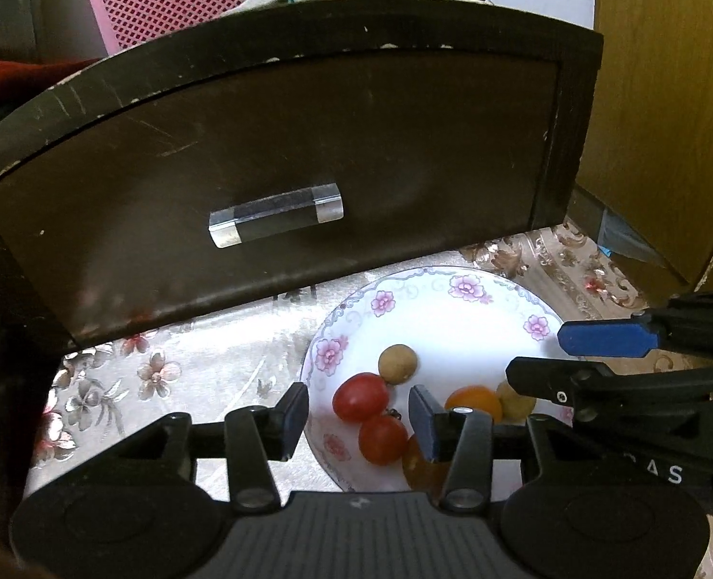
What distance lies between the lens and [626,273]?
2.196 feet

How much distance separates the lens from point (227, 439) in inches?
3.26

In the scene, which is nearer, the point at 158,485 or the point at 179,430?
the point at 158,485

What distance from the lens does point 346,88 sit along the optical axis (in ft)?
0.633

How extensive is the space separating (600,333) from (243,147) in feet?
0.735

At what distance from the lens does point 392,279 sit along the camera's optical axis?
255 mm

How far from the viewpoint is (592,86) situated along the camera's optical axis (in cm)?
21.4

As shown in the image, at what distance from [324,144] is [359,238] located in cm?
8.3

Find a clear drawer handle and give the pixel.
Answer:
(276, 215)

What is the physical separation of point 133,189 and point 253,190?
84 millimetres

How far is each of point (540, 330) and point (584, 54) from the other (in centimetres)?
22.5

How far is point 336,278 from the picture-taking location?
293mm

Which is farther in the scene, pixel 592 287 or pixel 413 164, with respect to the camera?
pixel 592 287

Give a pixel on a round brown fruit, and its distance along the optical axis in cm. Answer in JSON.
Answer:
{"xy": [397, 363], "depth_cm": 21.6}

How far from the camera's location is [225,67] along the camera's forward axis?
16.2 centimetres

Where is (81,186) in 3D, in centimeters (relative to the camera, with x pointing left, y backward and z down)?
(18.3, -17.9, -7.2)

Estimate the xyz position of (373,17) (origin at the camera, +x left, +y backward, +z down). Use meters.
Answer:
(-0.010, -0.161, -0.158)

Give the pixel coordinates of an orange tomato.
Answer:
(475, 399)

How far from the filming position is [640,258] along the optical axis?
0.605m

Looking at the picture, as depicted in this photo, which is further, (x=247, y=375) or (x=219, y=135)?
(x=247, y=375)
